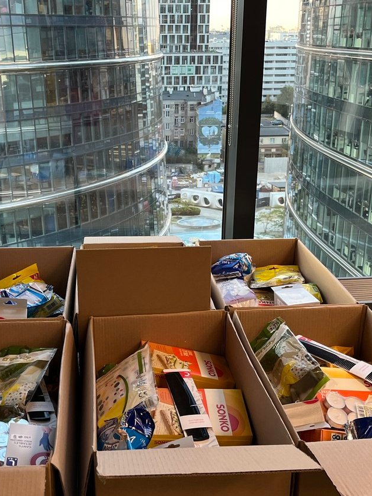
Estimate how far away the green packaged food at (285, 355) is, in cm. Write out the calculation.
Opposite edges: (266, 325), (313, 398)
Physical size ≈ 21.6 cm
Apparent size = √((313 - 266)² + (398 - 325)²) = 87 px
Focal length ≈ 560 px
Depth = focal length × physical size / apparent size = 560 × 21.6 / 87 = 139.0 cm
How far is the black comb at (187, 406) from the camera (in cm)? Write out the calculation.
Opposite edges: (176, 370), (201, 441)
Physical size ≈ 17.6 cm
Apparent size = √((201 - 176)² + (441 - 370)²) = 75 px
Depth = focal length × physical size / apparent size = 560 × 17.6 / 75 = 131.4 cm
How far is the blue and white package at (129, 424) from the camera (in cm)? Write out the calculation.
Opposite edges: (97, 427), (154, 427)
Physical size ≈ 12.1 cm
Apparent size = 154 - 97 = 57 px
Depth = focal length × physical size / apparent size = 560 × 12.1 / 57 = 118.9 cm
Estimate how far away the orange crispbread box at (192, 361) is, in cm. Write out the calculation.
Opposite edges: (151, 364), (229, 369)
Physical size ≈ 20.5 cm
Apparent size = √((229 - 151)² + (369 - 364)²) = 78 px
Depth = focal length × physical size / apparent size = 560 × 20.5 / 78 = 147.2 cm
